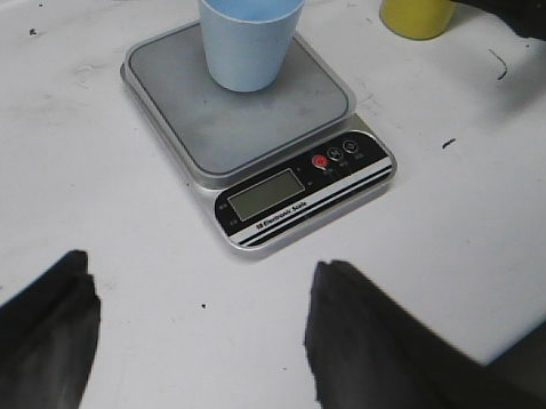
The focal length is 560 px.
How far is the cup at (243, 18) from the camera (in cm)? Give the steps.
Physical span ≈ 6.6 cm
Opposite edges: (200, 22), (298, 15)
Span in pixels = √((298 − 200)² + (22 − 15)²) = 98 px
Distance from the camera = focal length × physical span / span in pixels = 560 × 6.6 / 98 = 37.7 cm
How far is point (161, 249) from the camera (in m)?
0.397
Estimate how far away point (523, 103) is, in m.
0.481
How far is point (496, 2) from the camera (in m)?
0.414
